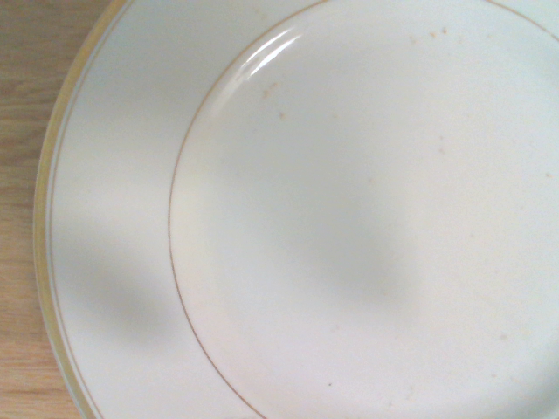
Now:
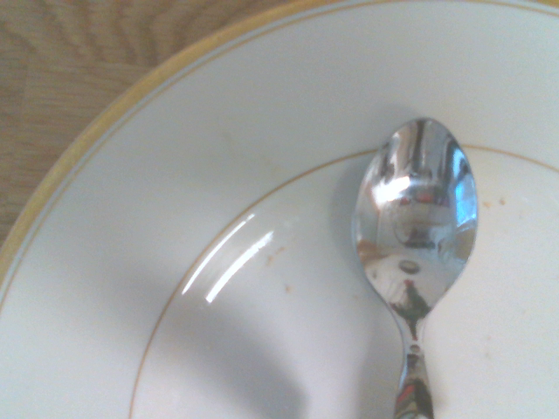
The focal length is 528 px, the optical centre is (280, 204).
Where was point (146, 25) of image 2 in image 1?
out of view
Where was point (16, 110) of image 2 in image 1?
out of view
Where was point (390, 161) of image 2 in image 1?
out of view
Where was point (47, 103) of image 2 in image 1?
out of view
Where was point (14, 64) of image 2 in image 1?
out of view
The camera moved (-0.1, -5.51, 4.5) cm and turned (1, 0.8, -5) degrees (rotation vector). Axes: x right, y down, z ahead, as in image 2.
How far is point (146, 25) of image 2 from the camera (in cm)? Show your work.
Match in image 1: out of view, so can't triangulate
Depth ≈ 15.6 cm
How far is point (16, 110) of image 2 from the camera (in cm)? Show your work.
Match in image 1: out of view, so can't triangulate
Depth ≈ 15.6 cm
